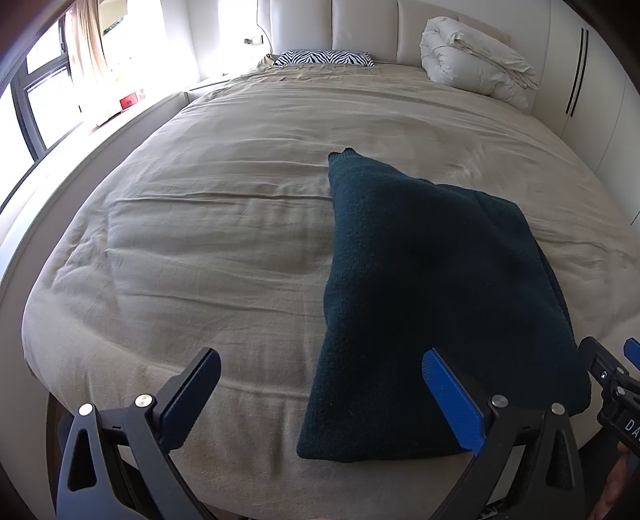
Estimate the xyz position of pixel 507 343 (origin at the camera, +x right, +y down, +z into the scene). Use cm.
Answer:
(12.7, 4.6, 12.8)

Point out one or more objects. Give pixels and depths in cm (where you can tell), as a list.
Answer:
- bundled white duvet (475,60)
- dark green knit garment (423,303): 14.1 cm
- zebra-print pillow (324,57)
- beige bedspread (208,239): 21.7 cm
- padded headboard (360,28)
- bright window (48,80)

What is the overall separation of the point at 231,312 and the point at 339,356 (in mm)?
98

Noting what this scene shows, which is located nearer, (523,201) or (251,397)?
(251,397)

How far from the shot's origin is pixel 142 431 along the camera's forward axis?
44mm

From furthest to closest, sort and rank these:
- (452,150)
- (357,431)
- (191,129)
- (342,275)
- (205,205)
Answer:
(191,129)
(452,150)
(205,205)
(342,275)
(357,431)

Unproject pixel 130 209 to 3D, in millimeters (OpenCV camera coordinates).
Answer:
(-262, -91, 252)

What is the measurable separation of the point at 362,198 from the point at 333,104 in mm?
445

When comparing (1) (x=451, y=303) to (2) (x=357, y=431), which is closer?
(2) (x=357, y=431)

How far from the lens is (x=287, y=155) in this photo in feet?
1.008

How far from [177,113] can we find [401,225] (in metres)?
1.904

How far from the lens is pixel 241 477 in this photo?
110 mm

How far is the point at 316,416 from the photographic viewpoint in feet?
0.360

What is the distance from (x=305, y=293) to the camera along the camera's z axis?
0.186 metres

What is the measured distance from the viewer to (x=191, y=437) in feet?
0.400

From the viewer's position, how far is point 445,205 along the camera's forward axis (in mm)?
179

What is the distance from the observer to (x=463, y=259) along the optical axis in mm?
160

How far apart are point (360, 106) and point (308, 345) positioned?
21.08 inches
